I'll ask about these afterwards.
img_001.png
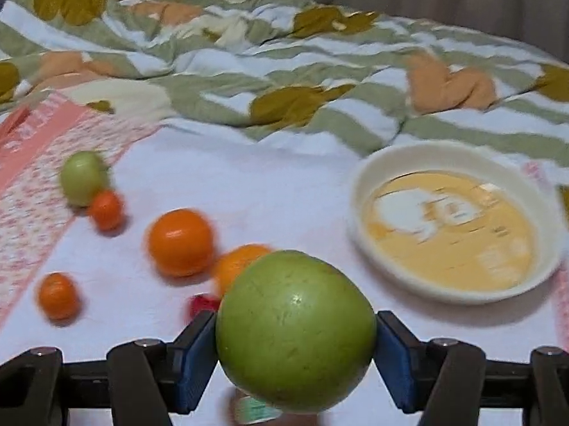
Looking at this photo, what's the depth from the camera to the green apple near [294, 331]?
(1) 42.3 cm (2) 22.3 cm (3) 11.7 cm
3
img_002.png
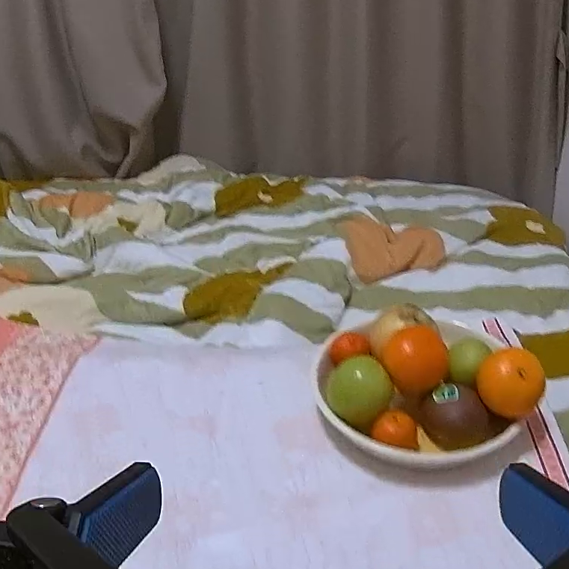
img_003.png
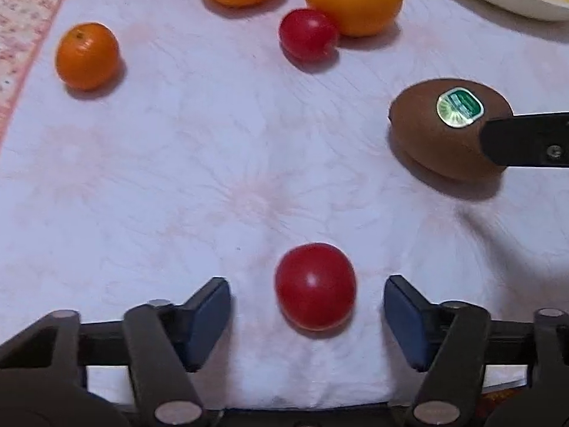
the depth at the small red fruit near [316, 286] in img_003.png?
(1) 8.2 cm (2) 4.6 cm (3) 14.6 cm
3
